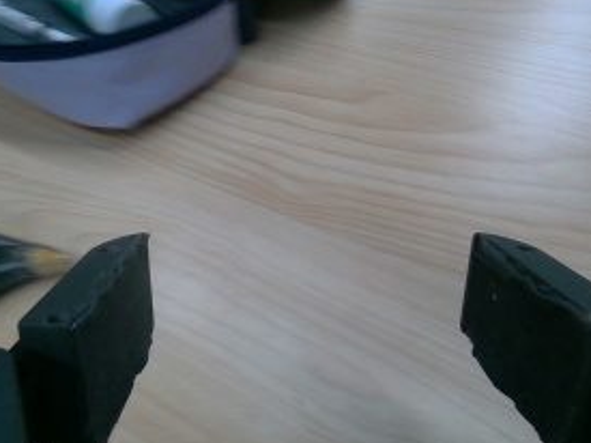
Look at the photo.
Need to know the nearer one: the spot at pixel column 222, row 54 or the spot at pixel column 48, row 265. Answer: spot at pixel column 48, row 265
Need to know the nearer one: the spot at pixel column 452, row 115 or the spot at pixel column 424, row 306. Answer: spot at pixel column 424, row 306
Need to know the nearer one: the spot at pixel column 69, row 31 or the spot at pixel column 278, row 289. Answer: spot at pixel column 278, row 289
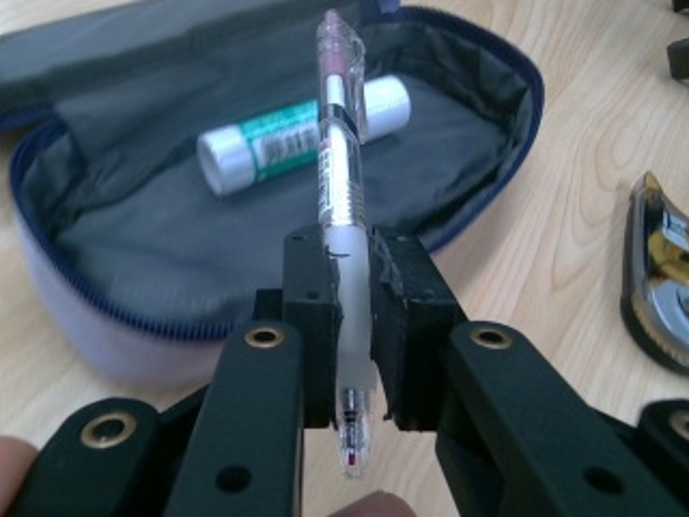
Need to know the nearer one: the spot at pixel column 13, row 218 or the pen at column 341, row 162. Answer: pen at column 341, row 162
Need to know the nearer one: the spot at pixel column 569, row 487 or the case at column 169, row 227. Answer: spot at pixel column 569, row 487
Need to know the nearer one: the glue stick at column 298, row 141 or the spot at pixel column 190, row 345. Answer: spot at pixel column 190, row 345
